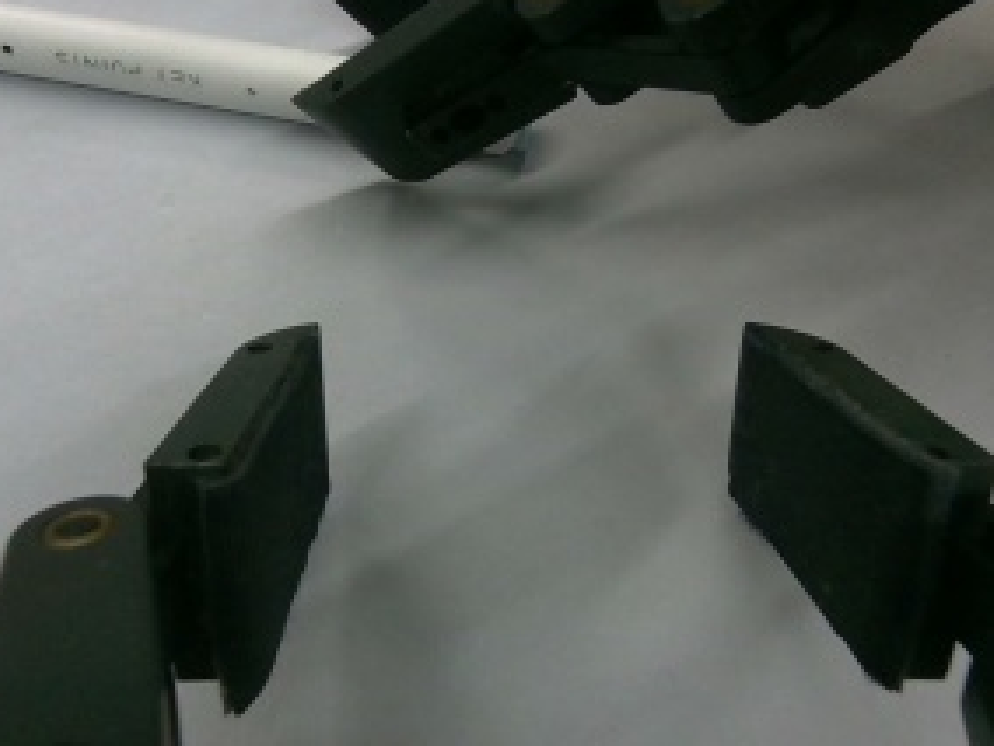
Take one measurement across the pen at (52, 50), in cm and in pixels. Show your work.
True span ≈ 1.2 cm
Endpoints: (48, 79), (59, 14)
Apparent span = √((59 - 48)² + (79 - 14)²) = 66 px
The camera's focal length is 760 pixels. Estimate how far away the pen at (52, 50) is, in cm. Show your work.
Depth = focal length × true span / apparent span = 760 × 1.2 / 66 = 13.8 cm
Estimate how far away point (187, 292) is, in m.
0.129
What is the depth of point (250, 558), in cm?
6.9
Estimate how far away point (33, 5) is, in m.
0.158
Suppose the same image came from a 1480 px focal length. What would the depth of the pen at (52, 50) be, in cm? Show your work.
Depth = focal length × true span / apparent span = 1480 × 1.2 / 66 = 26.9 cm
